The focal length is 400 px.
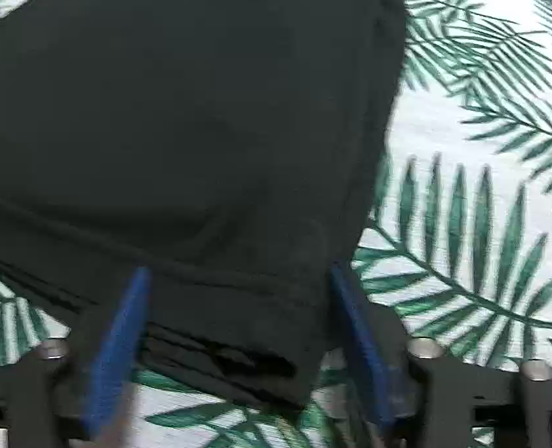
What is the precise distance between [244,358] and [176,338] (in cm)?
2.1

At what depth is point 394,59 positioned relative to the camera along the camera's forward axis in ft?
0.594

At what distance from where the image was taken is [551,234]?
0.132 m

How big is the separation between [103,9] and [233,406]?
0.697 ft

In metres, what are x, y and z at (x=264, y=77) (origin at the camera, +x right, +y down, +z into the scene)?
(-0.004, -0.058, 0.154)

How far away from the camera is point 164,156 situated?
138 millimetres

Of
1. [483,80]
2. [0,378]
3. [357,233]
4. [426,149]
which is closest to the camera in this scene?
[0,378]

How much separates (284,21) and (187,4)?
0.179ft

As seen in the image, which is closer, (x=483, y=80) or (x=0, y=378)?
(x=0, y=378)

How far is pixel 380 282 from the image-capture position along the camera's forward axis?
12.9cm

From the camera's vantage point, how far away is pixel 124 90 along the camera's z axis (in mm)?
156

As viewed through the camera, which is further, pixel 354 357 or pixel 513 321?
pixel 513 321

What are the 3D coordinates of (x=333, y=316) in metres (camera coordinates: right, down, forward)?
(0.017, 0.027, 0.113)

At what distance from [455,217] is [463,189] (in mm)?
14

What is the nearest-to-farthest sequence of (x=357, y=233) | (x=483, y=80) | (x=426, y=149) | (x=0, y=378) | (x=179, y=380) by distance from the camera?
(x=0, y=378) → (x=179, y=380) → (x=357, y=233) → (x=426, y=149) → (x=483, y=80)

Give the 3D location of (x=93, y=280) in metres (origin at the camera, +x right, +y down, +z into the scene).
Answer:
(-0.059, 0.020, 0.123)

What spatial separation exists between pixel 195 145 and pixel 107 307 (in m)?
0.069

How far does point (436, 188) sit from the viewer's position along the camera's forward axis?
0.480 feet

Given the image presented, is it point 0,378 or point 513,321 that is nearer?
point 0,378

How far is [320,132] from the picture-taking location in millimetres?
141

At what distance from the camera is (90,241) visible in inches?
5.01

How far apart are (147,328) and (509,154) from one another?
0.156 metres

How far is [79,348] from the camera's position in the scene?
0.257ft
